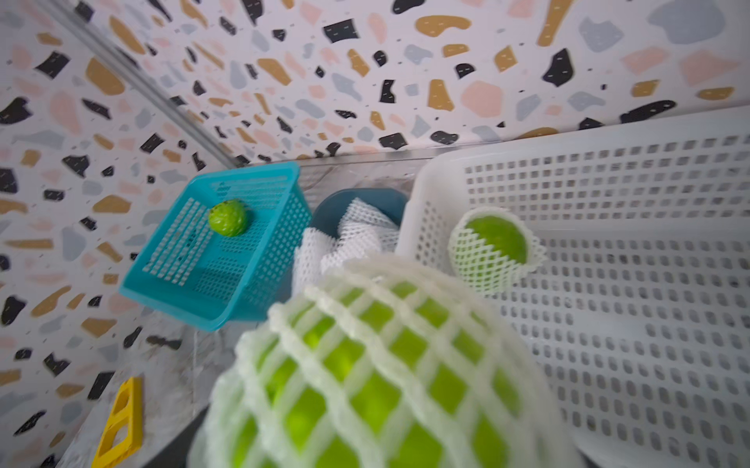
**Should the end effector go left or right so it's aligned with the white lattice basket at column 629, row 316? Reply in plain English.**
Right for the white lattice basket at column 629, row 316.

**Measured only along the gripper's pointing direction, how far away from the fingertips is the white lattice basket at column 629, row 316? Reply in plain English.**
12.0 cm forward.

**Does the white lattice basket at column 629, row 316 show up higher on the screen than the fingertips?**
Yes.

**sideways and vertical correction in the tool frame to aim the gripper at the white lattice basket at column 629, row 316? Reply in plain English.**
Go 23.3 cm right and 8.1 cm down.

